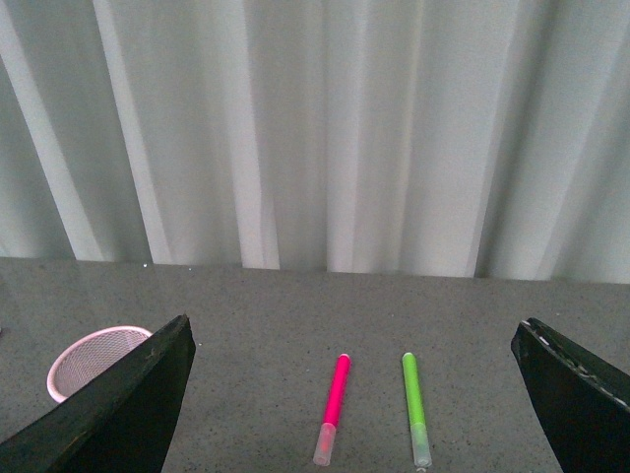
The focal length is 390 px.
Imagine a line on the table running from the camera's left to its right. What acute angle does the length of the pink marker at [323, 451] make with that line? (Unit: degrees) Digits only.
76
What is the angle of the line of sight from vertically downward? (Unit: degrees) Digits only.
61
